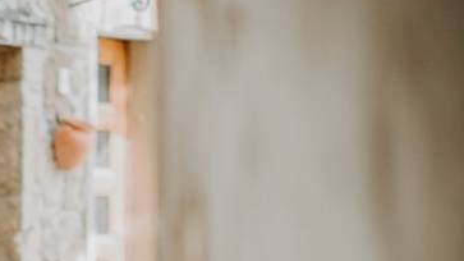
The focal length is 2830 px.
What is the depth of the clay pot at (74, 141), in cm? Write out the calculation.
Edge pixels: (69, 118), (69, 170)
Actual span ≈ 30.7 cm
Apparent span = 170 − 118 = 52 px
Depth = focal length × actual span ÷ apparent span = 2830 × 30.7 ÷ 52 = 1670.8 cm
